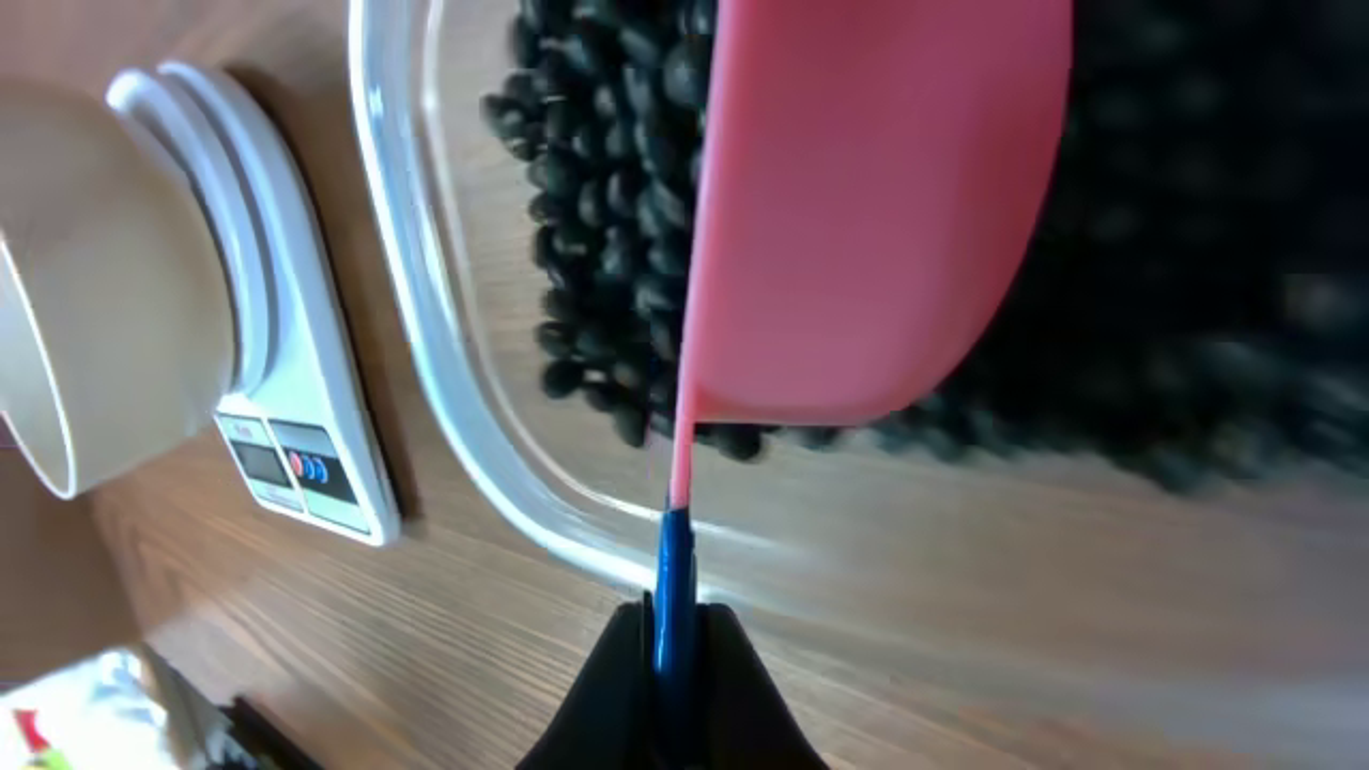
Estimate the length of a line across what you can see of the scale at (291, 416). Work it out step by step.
Real span ≈ 21.5 cm
Edges: (178, 62), (339, 534)
Apparent span = √((339 - 178)² + (534 - 62)²) = 499 px
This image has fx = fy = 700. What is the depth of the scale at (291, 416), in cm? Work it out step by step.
Distance from the camera = focal length · real span / apparent span = 700 · 21.5 / 499 = 30.2 cm
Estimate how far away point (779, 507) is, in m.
0.184
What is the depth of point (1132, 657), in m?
0.139
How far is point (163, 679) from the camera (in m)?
1.813
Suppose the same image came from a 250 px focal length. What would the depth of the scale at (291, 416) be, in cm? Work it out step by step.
Distance from the camera = focal length · real span / apparent span = 250 · 21.5 / 499 = 10.8 cm
